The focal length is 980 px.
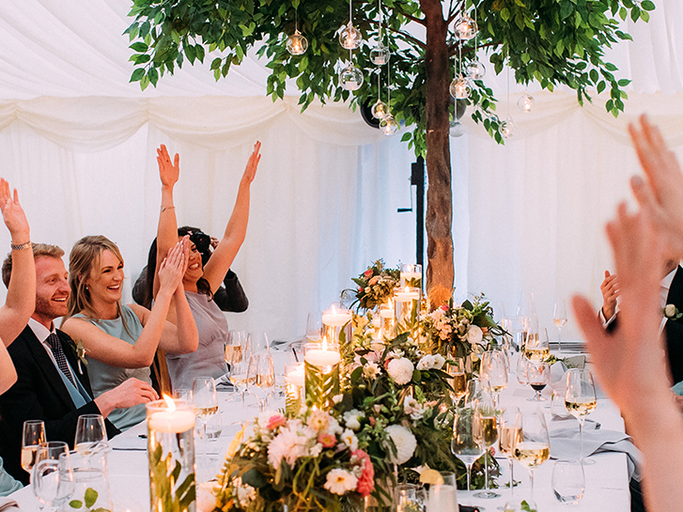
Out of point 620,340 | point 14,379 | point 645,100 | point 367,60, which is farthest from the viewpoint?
point 645,100

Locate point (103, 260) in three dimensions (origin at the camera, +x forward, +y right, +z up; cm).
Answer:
(445, -105, -3)

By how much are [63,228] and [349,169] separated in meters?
2.94

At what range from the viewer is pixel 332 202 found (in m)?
9.55

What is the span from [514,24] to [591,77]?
66 cm

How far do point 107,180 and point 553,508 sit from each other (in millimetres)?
8036

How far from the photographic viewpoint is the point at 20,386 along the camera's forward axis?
12.4ft

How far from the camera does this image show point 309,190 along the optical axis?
9456 mm

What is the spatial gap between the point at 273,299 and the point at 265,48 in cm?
443

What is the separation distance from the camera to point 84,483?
8.14 feet

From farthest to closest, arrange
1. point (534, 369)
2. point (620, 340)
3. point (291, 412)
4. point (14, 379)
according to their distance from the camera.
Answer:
point (534, 369), point (14, 379), point (291, 412), point (620, 340)

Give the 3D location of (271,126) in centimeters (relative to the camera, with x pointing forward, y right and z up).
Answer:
(944, -65, 121)

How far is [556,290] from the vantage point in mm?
8902

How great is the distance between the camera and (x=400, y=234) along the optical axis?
1003 cm

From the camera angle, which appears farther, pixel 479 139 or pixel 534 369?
pixel 479 139

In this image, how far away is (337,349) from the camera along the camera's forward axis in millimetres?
3237

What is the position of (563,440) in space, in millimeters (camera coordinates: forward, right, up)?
(3559, 818, -678)

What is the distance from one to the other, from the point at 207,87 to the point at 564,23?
469cm

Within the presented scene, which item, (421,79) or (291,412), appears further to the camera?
(421,79)

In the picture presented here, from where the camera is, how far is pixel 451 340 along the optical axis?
4204 mm

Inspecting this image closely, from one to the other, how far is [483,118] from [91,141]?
14.9 feet

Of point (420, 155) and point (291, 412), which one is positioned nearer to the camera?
point (291, 412)

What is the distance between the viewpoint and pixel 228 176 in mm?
9507
